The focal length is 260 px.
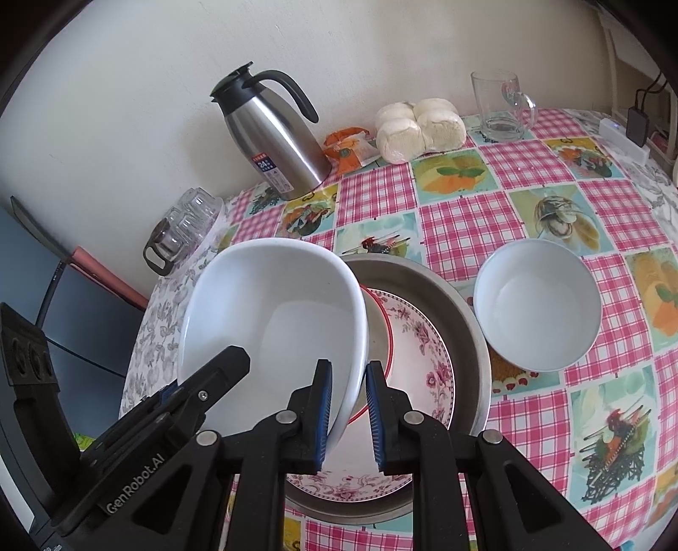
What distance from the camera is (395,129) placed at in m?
0.327

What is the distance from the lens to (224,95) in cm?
29.6

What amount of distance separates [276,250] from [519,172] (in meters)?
0.347

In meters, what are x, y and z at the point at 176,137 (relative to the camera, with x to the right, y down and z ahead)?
(-0.446, -0.429, 0.487)

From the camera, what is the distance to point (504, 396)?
0.182m

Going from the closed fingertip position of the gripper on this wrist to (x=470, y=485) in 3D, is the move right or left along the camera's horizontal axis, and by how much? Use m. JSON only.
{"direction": "right", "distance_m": 0.037}

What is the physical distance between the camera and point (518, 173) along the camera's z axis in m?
0.271

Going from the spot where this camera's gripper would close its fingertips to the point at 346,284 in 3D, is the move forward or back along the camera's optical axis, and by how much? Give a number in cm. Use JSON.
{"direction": "back", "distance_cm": 2.0}

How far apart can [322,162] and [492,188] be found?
311mm

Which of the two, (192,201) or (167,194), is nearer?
(192,201)

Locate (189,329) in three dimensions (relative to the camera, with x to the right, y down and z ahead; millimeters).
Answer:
(-92, 18, 135)

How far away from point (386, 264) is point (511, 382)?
155 millimetres

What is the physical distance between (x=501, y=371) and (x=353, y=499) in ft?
0.533

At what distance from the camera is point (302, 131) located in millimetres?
391

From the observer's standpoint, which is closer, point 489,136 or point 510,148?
point 510,148

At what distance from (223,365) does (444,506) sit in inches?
4.88

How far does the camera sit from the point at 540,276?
0.183m

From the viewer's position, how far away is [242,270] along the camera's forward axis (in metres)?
0.148

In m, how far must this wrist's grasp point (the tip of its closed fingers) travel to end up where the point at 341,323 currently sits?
0.029

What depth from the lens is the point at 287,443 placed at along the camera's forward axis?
0.227 feet

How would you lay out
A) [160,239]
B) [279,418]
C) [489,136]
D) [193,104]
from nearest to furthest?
[279,418] → [489,136] → [193,104] → [160,239]

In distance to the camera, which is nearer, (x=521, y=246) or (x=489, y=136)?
(x=521, y=246)

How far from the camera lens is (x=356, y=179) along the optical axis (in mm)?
413

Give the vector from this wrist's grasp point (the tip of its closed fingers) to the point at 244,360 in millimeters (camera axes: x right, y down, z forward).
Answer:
(-58, -1, 10)

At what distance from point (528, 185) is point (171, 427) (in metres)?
0.410

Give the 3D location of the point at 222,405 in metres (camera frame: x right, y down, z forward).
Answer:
(-0.074, 0.065, 0.138)

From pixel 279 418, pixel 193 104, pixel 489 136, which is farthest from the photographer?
pixel 193 104
